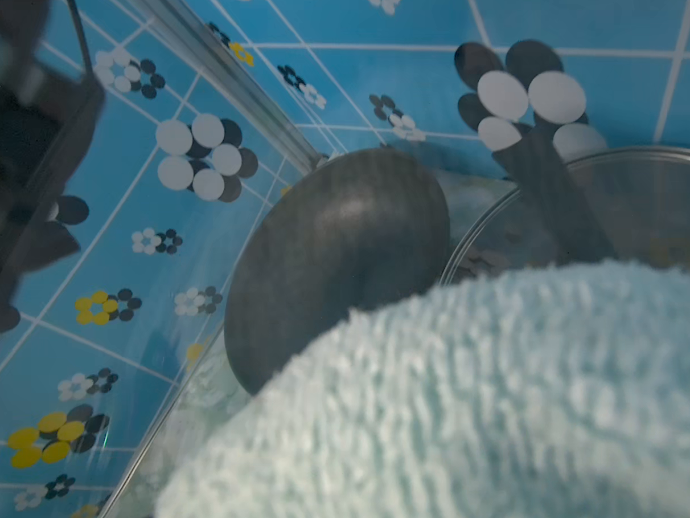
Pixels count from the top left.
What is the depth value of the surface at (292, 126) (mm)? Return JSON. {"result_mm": 694}
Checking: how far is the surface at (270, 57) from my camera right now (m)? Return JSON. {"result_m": 0.562}
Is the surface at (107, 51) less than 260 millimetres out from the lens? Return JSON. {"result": false}
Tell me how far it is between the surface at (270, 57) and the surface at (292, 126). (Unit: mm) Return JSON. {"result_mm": 140}
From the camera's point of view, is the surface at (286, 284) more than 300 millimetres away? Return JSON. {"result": true}
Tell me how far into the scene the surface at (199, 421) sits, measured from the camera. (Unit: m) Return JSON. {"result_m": 0.578}
